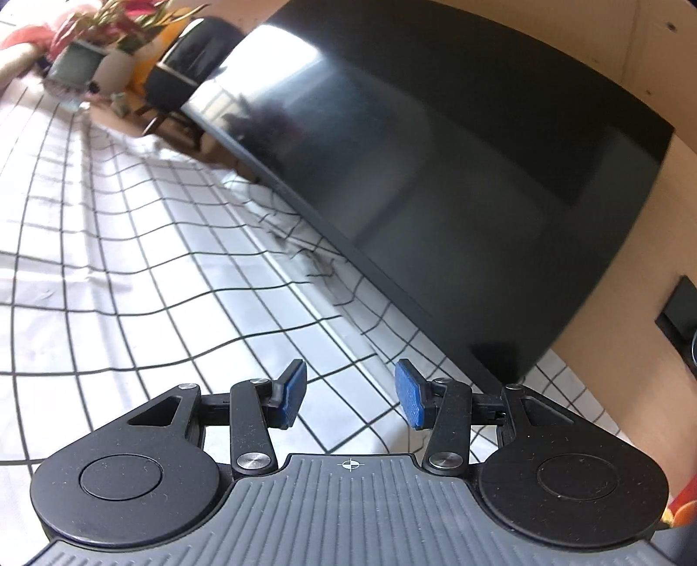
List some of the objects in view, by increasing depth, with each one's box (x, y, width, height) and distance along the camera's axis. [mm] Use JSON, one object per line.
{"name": "white checkered tablecloth", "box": [0, 81, 619, 485], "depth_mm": 217}
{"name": "black flat-screen television", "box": [185, 0, 487, 391], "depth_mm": 302}
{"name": "black round speaker", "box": [144, 17, 100, 96], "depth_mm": 520}

